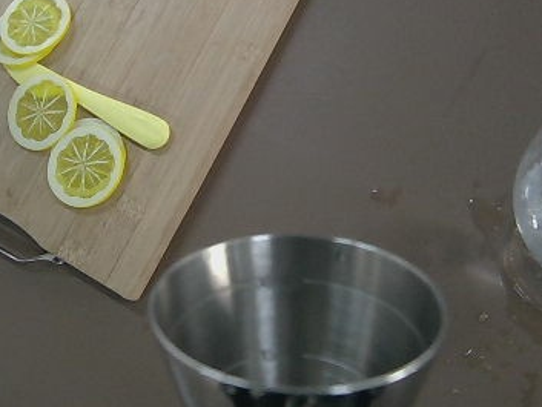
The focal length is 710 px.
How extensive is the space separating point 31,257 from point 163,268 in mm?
103

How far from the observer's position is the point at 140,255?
1.544 feet

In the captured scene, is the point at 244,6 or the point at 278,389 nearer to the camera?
the point at 278,389

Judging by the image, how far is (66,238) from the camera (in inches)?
19.19

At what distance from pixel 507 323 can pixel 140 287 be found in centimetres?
22.8

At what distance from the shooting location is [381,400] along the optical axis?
15.9 cm

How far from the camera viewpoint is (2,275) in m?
0.51

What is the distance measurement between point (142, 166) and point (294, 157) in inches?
4.10

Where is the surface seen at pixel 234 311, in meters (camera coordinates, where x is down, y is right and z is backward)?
(0.030, -0.010, -0.199)

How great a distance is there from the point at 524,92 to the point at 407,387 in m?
0.33

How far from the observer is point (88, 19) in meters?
0.52

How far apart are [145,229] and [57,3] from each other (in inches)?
7.59

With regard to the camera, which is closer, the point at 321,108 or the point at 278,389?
the point at 278,389

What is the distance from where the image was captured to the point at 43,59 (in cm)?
52.5

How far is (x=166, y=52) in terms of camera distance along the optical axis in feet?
1.64

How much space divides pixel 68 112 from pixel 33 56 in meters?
0.06

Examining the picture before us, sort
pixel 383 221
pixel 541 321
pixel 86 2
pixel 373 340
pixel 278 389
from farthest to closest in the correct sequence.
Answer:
pixel 86 2 → pixel 383 221 → pixel 541 321 → pixel 373 340 → pixel 278 389

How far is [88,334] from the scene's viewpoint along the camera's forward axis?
487mm

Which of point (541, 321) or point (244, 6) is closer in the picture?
point (541, 321)

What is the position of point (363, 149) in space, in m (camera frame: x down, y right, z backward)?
(-0.035, 0.060, -0.466)

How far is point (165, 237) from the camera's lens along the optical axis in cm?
47.5

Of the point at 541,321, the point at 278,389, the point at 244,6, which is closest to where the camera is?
the point at 278,389

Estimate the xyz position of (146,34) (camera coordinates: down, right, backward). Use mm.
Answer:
(-123, -90, -508)
